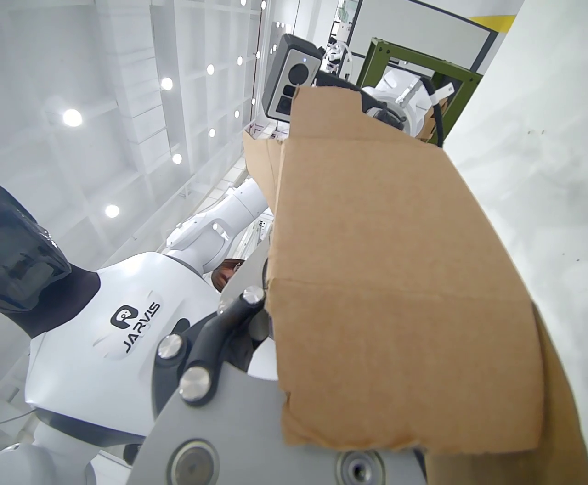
Give an estimate of the distance between the surface at (206,81) and the surface at (102,226). In inches, please. Answer in JSON.

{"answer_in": 150.5}

When you look at this picture and think about how far things are from the camera, which would you say is nearer, the surface at (493,98) or the surface at (206,81)? Answer in JSON.

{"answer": "surface at (493,98)"}

How far does the camera sit from the surface at (120,237) in inches? Answer in JSON.

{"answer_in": 169.9}

